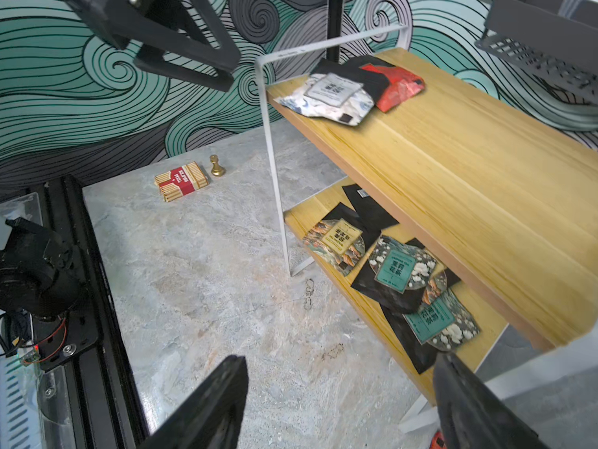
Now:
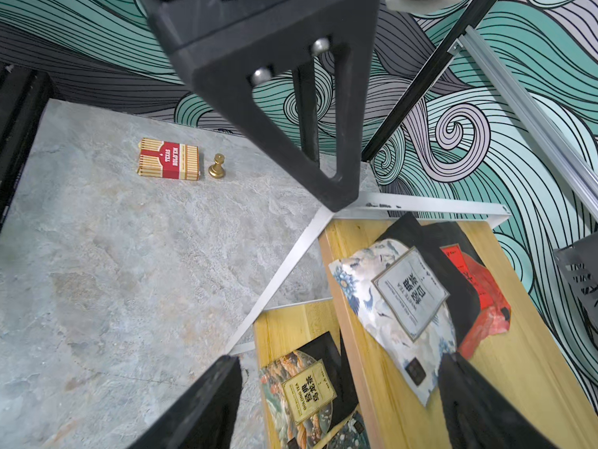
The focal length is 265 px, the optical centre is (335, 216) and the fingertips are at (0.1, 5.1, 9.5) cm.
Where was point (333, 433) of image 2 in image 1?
[370, 251]
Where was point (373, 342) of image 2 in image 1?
[317, 121]
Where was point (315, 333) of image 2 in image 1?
[331, 207]
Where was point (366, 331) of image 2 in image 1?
[310, 117]
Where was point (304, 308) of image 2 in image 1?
[316, 198]
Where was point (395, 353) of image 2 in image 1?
[330, 117]
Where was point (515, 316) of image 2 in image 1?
[433, 84]
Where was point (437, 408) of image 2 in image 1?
[368, 130]
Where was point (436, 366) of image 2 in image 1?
[360, 112]
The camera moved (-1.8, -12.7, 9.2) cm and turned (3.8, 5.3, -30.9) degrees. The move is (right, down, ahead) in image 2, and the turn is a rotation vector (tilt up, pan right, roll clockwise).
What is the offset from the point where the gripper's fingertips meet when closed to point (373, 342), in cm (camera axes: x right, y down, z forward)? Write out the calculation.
Same point in image 1: (317, 121)
Lens distortion: small, but non-square pixels can throw off triangulation
Depth by eye ≈ 14.3 cm
Right of the camera ≈ 2.1 cm
Down from the camera ≈ 6.3 cm
From the fingertips = (right, down, depth) − fingertips = (2.1, 6.3, 14.3) − (0.1, 5.1, 9.5) = (2.0, 1.2, 4.8) cm
Is that point where the fingertips would close? no
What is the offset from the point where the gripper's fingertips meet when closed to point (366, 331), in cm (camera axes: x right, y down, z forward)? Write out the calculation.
Same point in image 1: (310, 117)
Lens distortion: small, but non-square pixels can throw off triangulation
Depth by eye ≈ 14.4 cm
Right of the camera ≈ 1.7 cm
Down from the camera ≈ 5.8 cm
From the fingertips = (right, down, depth) − fingertips = (1.7, 5.8, 14.4) − (0.1, 5.1, 9.5) = (1.6, 0.7, 4.9) cm
Is that point where the fingertips would close? no
